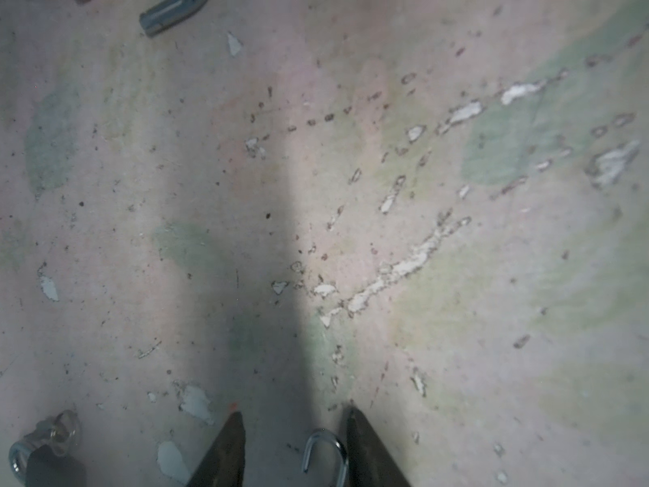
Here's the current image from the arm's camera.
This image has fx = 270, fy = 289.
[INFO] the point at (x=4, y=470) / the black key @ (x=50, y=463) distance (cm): 7.6
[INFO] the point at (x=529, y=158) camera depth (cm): 7.9
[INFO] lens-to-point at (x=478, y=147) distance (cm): 8.1
